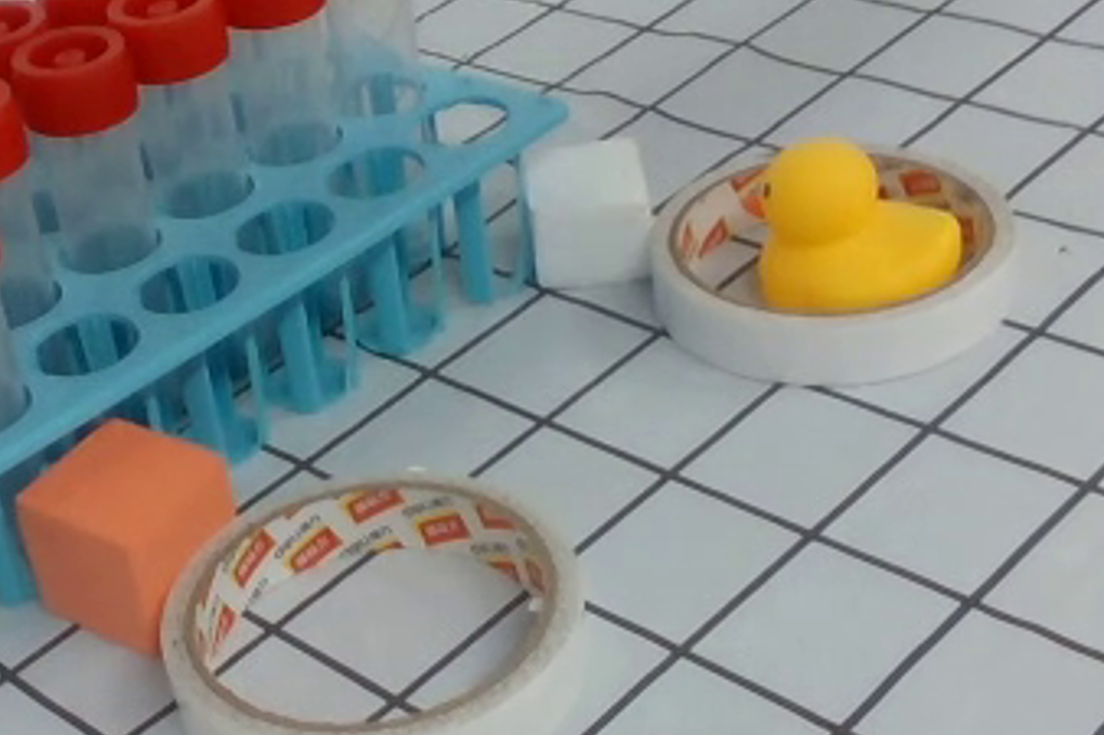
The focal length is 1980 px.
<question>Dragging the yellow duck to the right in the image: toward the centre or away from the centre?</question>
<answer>Away from the centre</answer>
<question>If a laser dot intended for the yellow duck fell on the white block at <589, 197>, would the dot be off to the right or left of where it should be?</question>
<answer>Left</answer>
